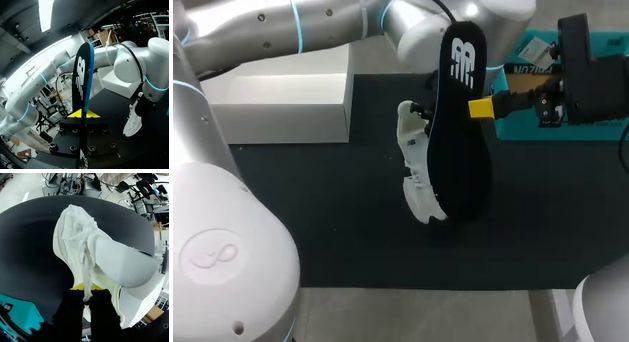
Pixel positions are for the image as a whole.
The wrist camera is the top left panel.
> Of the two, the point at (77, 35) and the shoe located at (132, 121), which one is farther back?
the point at (77, 35)
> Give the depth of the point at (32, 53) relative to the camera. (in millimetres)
~3583 millimetres
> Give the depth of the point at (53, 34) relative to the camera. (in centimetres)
~371.3 centimetres
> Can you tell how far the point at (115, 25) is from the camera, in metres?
~2.349 metres
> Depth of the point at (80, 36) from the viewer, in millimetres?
~4379 millimetres
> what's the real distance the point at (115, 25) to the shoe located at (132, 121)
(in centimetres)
~369.8 centimetres
